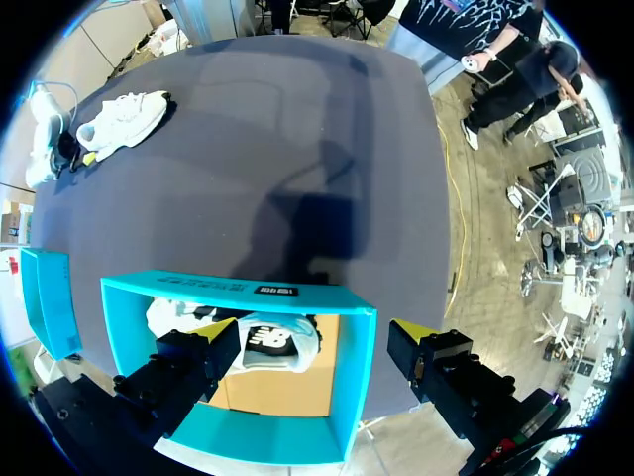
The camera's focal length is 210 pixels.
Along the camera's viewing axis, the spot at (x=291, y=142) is 13.8in out.
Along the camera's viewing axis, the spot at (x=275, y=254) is 13.4in out.
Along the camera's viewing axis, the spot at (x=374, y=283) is 14.1in out.
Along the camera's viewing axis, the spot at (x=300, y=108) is 14.0in out.
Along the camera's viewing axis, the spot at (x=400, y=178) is 14.6in out.
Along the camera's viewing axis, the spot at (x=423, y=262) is 14.6in out.
